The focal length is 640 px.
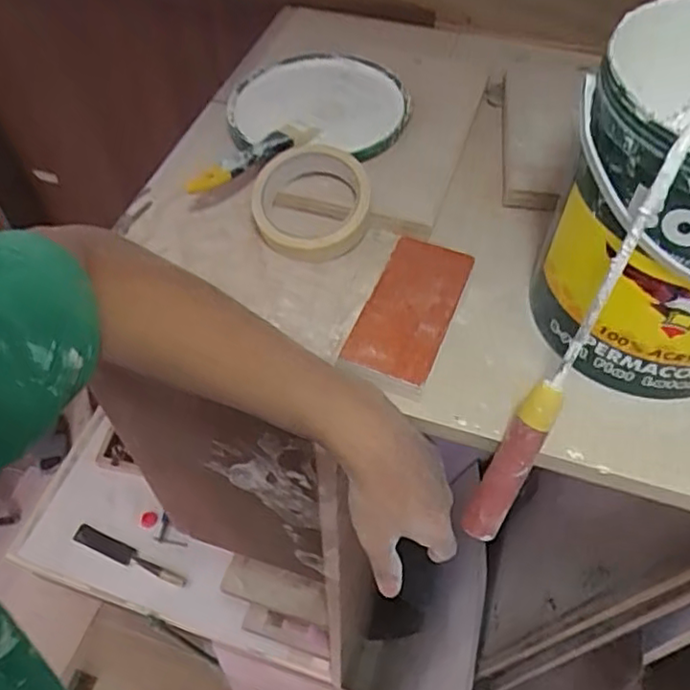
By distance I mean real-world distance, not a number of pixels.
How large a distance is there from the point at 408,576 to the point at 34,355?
1.58 m

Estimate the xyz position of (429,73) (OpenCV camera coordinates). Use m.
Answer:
(0.078, -0.250, 0.592)

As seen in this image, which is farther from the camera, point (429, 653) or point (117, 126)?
point (429, 653)

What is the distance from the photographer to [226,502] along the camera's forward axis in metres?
0.69

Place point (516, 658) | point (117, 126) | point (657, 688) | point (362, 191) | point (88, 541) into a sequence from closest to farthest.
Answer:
point (362, 191)
point (117, 126)
point (516, 658)
point (88, 541)
point (657, 688)

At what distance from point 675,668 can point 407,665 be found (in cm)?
76.4

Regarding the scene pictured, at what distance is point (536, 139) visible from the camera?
58.8cm

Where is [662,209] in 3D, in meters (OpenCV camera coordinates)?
(0.164, -0.070, 0.332)

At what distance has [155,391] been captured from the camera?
21.07 inches

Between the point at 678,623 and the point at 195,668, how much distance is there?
5.193 ft

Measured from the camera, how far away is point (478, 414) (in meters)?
0.45

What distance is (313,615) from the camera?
1.05 m

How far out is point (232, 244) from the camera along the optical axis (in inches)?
20.57

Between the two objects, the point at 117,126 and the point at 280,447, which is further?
the point at 117,126

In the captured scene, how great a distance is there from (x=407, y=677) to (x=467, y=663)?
0.21 metres

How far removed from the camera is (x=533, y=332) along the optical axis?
482 millimetres

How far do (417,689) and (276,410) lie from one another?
152.5cm

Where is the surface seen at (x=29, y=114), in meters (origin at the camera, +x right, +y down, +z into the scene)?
(-0.548, -0.400, 1.114)

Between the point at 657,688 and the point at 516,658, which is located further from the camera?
the point at 657,688

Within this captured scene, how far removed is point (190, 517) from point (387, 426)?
448 millimetres

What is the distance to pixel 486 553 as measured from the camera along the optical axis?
1564mm

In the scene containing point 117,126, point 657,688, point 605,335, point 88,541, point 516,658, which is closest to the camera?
point 605,335

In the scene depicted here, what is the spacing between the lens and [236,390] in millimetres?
422
